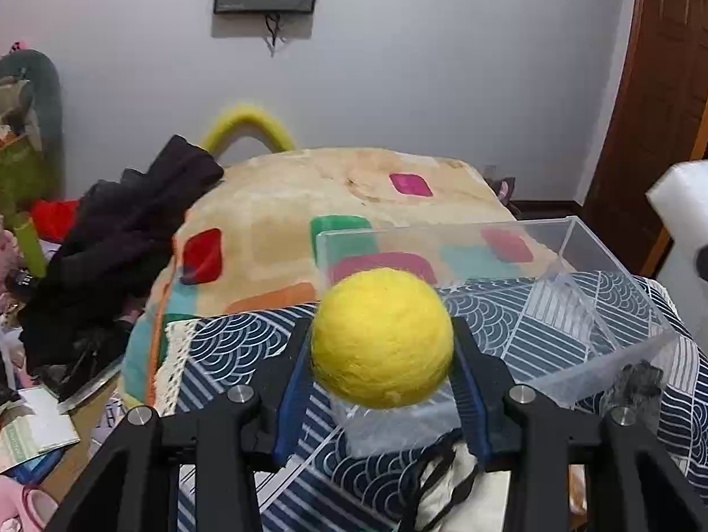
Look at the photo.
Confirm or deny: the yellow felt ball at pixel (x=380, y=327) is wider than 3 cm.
yes
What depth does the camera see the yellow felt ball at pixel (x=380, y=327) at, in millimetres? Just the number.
97
